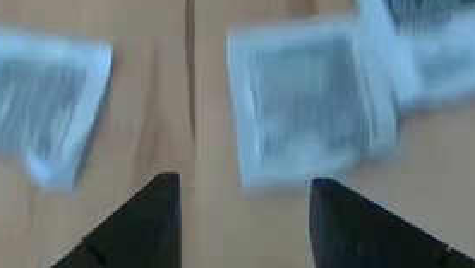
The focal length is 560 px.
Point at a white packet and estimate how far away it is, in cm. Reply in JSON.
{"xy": [316, 117], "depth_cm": 18.0}
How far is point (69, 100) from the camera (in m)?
0.197
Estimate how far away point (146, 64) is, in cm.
19.8
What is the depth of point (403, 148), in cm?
17.4
